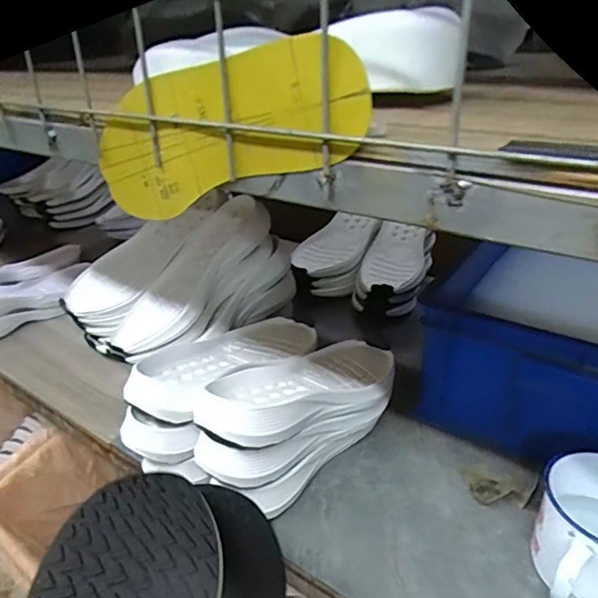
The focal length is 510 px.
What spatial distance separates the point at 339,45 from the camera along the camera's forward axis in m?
0.242

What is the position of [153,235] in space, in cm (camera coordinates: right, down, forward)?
(-22.7, -9.8, 79.9)

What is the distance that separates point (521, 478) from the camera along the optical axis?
21.95 inches

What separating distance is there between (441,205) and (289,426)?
30.9cm

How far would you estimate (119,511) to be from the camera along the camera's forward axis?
1.128 ft

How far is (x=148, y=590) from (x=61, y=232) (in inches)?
45.21

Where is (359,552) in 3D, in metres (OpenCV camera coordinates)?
(0.058, 0.243, 0.493)

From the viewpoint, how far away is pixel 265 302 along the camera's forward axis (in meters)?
0.780

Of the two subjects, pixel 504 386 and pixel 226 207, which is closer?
pixel 504 386

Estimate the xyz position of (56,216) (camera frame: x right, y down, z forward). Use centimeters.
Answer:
(-60.9, -20.6, 128.8)

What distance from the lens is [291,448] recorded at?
0.516m

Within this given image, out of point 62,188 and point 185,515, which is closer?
point 185,515

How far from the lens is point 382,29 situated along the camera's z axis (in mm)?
312

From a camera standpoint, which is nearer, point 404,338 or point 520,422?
point 520,422

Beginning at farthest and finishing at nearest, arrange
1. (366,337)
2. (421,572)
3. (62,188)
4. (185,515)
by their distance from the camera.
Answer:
(62,188), (366,337), (421,572), (185,515)

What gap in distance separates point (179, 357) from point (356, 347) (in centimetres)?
23.4

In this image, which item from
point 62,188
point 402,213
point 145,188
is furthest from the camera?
point 62,188

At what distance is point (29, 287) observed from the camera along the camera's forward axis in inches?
36.62

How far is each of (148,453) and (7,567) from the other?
75.3 cm

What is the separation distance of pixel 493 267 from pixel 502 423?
21.3 centimetres

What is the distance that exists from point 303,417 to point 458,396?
206mm

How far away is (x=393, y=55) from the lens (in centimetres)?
32.5

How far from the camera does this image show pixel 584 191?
20.8 cm
